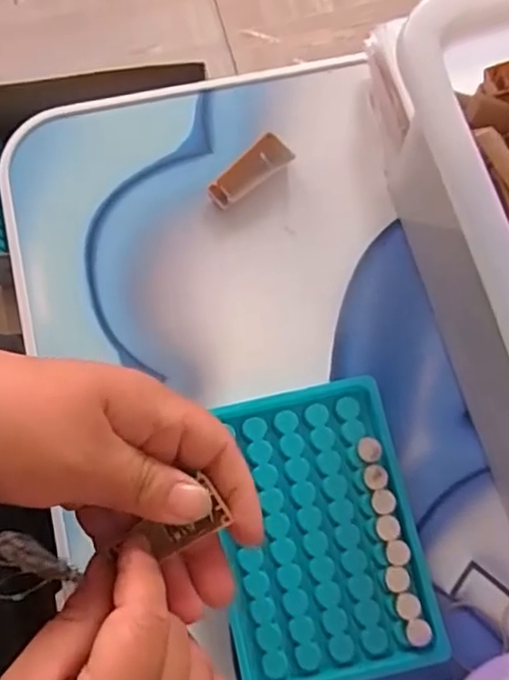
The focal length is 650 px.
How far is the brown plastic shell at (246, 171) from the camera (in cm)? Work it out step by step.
Edge pixels: (215, 205), (283, 143)
Real size ≈ 5.1 cm
Size in pixels = sqrt((283 - 215)^2 + (205 - 143)^2) = 92 px
Distance = focal length * real size / size in pixels = 650 * 5.1 / 92 = 36.0 cm
